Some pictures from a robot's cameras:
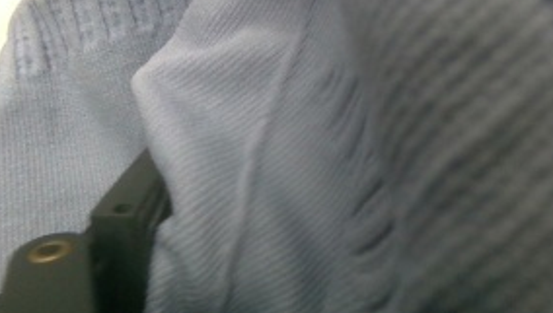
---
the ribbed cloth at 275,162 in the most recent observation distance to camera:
8 cm
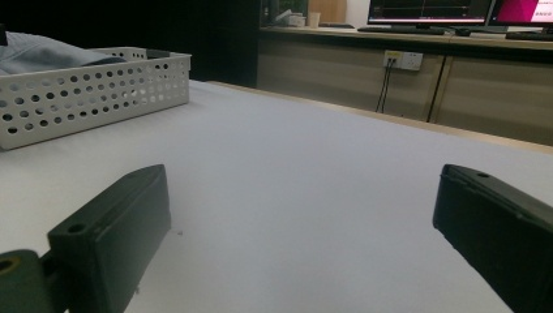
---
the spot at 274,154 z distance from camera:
33 cm
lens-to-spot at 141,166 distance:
30 cm
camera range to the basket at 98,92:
38 cm
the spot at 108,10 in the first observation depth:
10 cm
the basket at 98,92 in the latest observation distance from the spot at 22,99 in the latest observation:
8 cm
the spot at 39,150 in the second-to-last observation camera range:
9 cm
